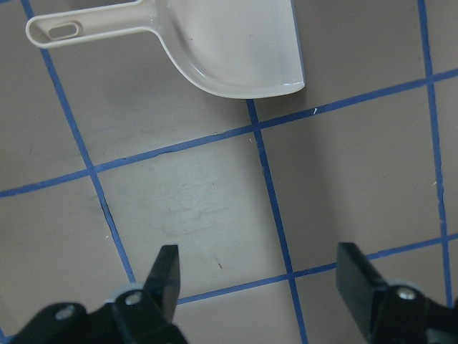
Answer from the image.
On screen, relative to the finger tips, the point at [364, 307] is lower.
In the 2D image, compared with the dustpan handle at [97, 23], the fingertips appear lower.
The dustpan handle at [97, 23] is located 12 in from the end effector's fingertips.
